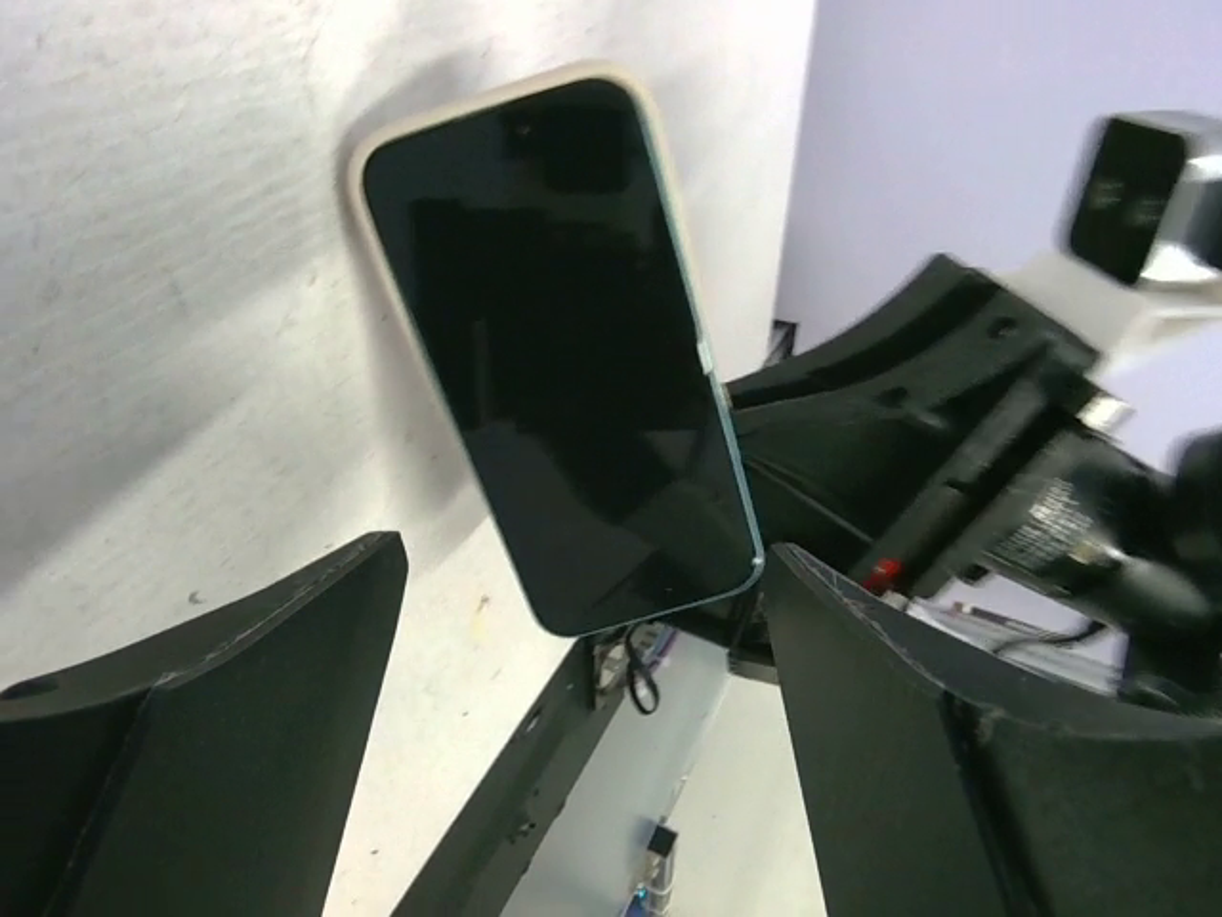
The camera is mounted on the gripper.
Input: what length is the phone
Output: 14.8 centimeters
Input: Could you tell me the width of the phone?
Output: 7.1 centimeters
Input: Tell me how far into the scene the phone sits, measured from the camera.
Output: 18.3 centimeters
